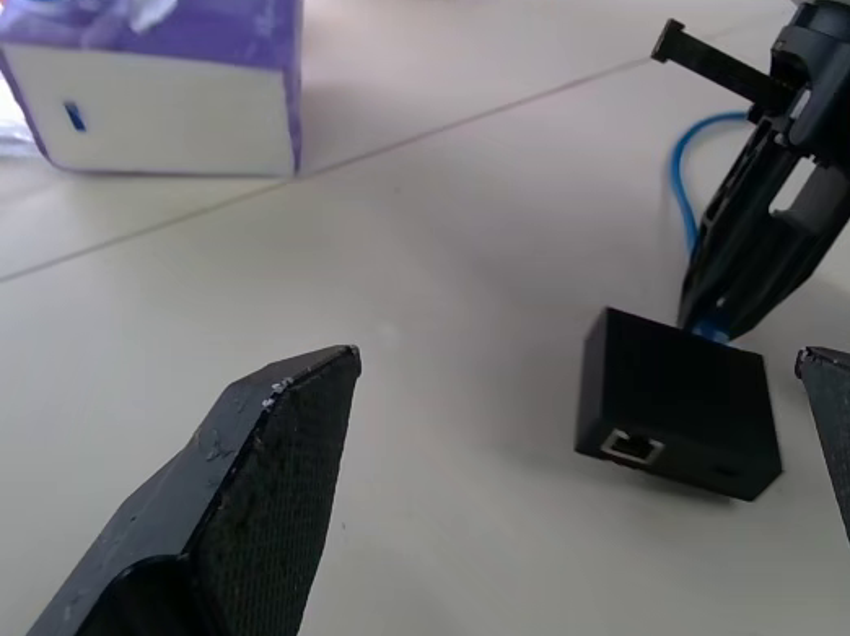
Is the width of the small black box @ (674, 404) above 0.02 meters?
yes
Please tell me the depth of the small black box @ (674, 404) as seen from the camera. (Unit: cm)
Roughly 18.2 centimeters.
